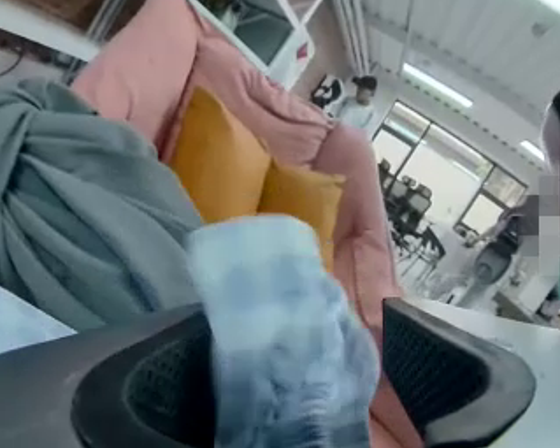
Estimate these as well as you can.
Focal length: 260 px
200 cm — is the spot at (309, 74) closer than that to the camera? no
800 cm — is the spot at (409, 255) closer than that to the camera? yes
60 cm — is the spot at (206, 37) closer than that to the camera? yes
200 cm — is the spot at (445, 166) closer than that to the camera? no
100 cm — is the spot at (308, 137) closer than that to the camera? yes
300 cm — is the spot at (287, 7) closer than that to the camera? yes
